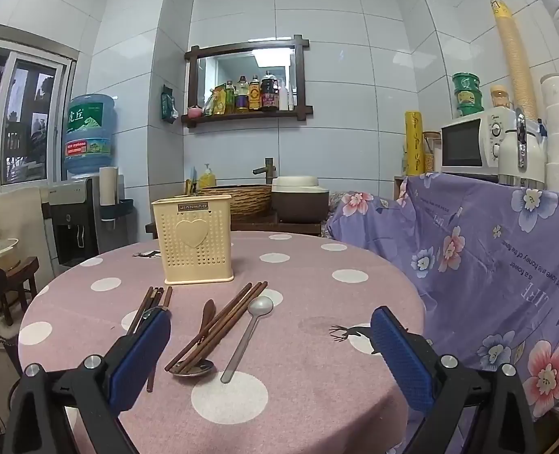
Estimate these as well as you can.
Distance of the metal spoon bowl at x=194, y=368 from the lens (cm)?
21.5 centimeters
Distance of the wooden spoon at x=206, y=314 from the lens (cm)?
32.2 centimeters
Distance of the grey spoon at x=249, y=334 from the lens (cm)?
29.4 centimeters
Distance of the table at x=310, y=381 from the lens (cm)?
21.0 centimeters
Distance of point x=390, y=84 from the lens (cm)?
128.3 centimeters
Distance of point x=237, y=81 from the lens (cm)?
133.4 centimeters
